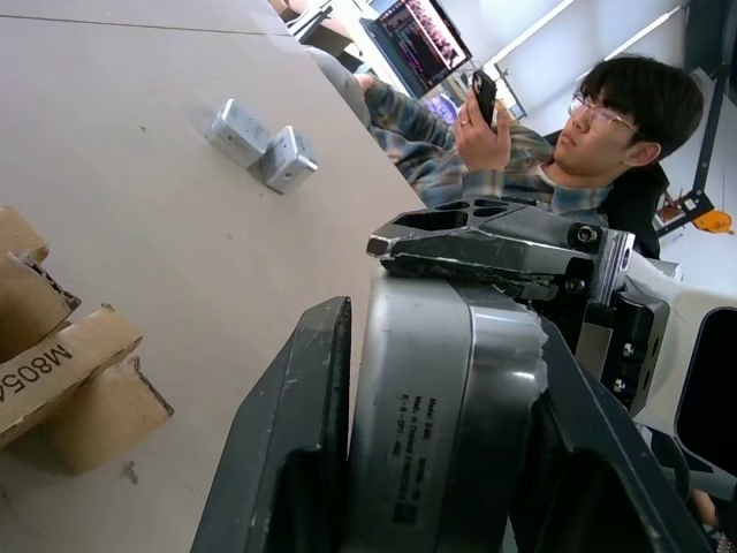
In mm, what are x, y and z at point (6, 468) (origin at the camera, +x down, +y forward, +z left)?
(59, 138, 112)

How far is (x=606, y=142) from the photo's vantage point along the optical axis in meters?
0.867

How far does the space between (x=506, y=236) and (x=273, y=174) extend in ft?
0.908

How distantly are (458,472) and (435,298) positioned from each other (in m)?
0.026

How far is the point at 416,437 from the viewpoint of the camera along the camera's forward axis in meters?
0.062

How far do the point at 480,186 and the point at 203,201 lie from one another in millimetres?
659

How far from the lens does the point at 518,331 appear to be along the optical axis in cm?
6.7

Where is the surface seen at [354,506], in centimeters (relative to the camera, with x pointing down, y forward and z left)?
(3.2, 6.3, 0.2)

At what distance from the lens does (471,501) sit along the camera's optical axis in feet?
0.204

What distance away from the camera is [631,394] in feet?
0.419

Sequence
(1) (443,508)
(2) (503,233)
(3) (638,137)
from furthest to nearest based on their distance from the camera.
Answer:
(3) (638,137), (2) (503,233), (1) (443,508)

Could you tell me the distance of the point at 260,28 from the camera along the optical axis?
528mm

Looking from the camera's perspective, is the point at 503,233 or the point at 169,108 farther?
the point at 169,108

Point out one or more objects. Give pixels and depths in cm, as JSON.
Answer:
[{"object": "seated person", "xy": [597, 141], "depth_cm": 87.1}]

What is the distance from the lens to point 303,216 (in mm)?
366

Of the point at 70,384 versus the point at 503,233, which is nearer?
the point at 503,233

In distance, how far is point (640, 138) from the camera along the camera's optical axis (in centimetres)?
85.6

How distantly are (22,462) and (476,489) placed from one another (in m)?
0.151
